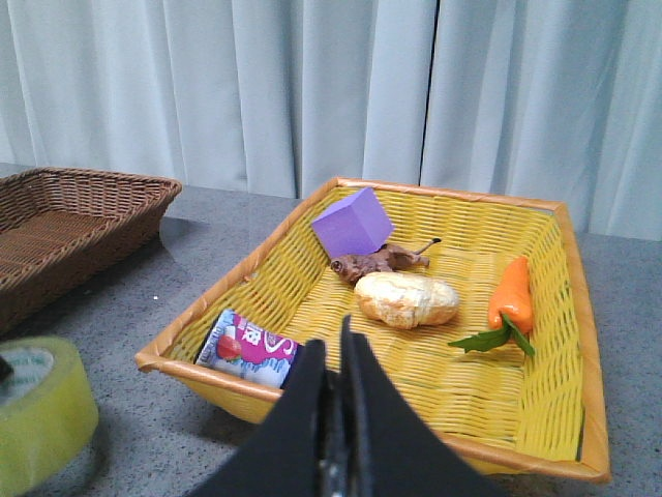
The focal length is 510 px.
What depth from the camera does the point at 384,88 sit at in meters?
0.71

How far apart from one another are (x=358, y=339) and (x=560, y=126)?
660mm

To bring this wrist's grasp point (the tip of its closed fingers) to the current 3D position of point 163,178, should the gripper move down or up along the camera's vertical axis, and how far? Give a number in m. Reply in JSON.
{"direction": "up", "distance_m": 0.108}

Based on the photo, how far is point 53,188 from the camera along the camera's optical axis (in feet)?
2.35

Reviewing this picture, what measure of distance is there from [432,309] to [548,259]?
15.3 cm

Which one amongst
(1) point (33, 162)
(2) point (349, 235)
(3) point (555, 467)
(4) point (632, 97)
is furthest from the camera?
(1) point (33, 162)

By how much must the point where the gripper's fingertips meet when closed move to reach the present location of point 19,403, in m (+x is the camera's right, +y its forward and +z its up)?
(-0.175, 0.170, -0.061)

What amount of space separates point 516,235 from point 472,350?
21.7 cm

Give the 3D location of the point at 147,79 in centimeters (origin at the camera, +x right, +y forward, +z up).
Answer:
(-29.1, 82.7, 25.4)

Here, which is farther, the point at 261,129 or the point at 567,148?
the point at 261,129

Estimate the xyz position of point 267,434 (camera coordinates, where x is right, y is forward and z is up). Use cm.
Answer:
(-0.9, 7.6, -2.9)

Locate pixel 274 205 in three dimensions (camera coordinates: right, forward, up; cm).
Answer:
(-8.3, 79.6, 4.9)

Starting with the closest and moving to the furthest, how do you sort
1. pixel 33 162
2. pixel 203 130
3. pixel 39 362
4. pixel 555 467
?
pixel 555 467 → pixel 39 362 → pixel 203 130 → pixel 33 162

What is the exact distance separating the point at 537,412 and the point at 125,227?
44.5cm

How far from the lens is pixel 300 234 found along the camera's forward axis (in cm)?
56.4

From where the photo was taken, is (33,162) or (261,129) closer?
(261,129)

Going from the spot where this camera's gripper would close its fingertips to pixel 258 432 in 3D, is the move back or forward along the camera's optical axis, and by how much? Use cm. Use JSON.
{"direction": "back", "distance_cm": 3.9}

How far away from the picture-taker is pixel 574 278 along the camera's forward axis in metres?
0.45

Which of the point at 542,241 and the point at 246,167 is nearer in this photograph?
the point at 542,241

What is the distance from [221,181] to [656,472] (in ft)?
2.29

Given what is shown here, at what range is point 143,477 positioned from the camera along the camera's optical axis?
33.5 cm

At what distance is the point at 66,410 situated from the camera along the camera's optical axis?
308 millimetres

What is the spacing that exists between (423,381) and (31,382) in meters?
0.28

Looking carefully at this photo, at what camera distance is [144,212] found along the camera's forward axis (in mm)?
588

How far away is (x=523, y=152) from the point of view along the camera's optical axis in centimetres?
69.6

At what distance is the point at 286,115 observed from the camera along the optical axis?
0.78 meters

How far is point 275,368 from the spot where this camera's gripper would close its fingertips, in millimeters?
245
